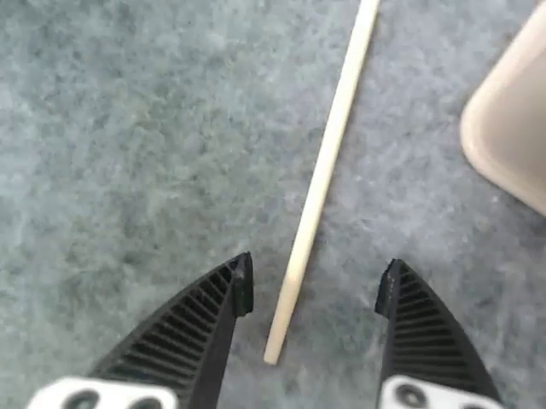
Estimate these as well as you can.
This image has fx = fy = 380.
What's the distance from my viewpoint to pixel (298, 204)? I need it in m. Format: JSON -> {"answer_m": 0.130}
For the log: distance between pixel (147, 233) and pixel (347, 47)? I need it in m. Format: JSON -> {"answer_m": 0.092}
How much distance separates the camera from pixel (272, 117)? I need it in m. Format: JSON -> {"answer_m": 0.131}
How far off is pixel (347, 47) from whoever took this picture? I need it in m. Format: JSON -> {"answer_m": 0.127}
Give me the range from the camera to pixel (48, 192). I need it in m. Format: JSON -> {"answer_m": 0.133}
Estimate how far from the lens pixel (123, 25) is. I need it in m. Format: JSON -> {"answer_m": 0.126}
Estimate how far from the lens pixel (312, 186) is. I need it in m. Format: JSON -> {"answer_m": 0.127}
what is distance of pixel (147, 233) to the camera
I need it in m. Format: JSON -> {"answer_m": 0.131}
